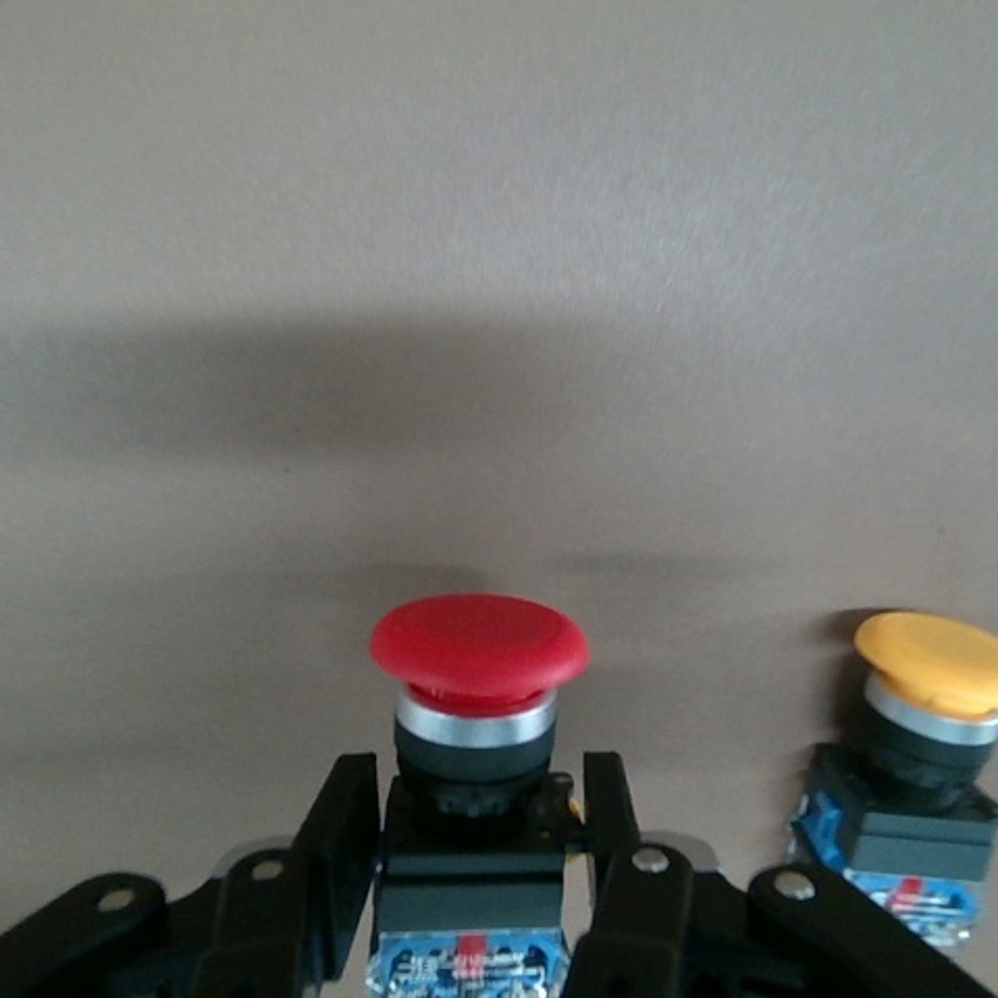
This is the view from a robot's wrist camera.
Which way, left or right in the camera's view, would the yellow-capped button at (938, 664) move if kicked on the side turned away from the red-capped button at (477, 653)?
left
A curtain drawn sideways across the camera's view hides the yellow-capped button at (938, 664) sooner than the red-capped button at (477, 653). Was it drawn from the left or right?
right
